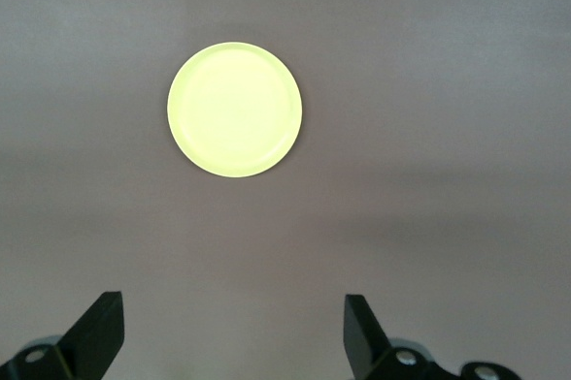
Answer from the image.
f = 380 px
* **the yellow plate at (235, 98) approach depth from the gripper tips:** 37 cm.
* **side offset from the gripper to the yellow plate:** Left: 2 cm.
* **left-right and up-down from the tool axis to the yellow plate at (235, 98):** Left: 2 cm and up: 11 cm.
